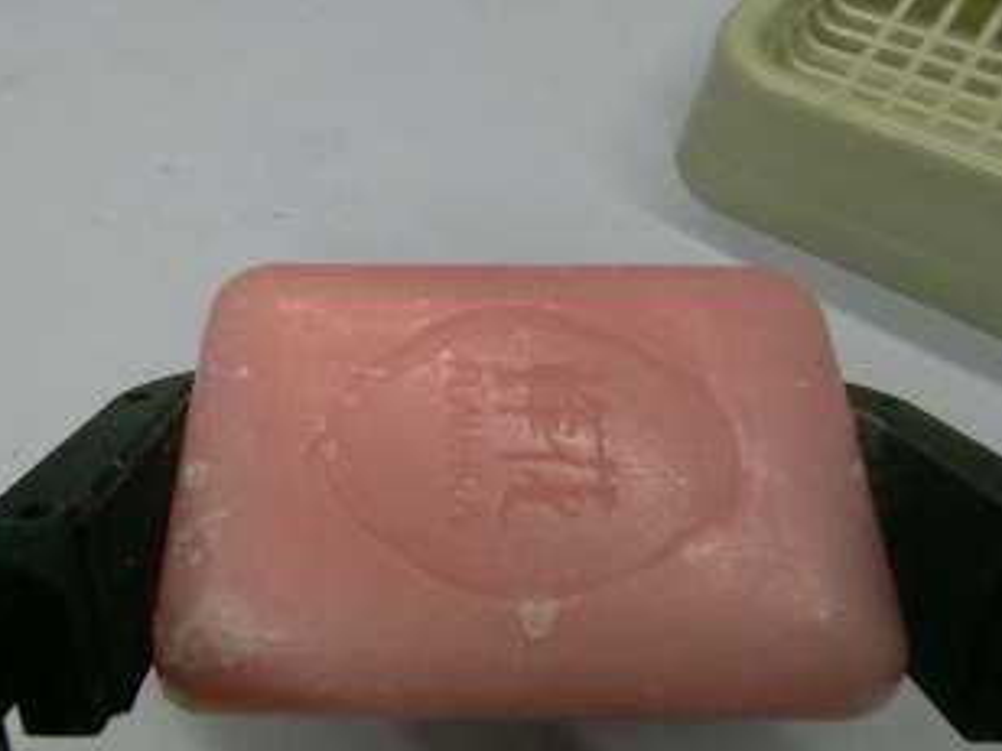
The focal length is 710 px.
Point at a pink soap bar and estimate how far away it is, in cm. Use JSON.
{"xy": [522, 518], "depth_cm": 6.9}
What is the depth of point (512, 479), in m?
0.07
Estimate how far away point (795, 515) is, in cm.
7.0
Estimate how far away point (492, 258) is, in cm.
16.1
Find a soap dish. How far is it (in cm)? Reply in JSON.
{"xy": [909, 134], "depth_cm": 12.8}
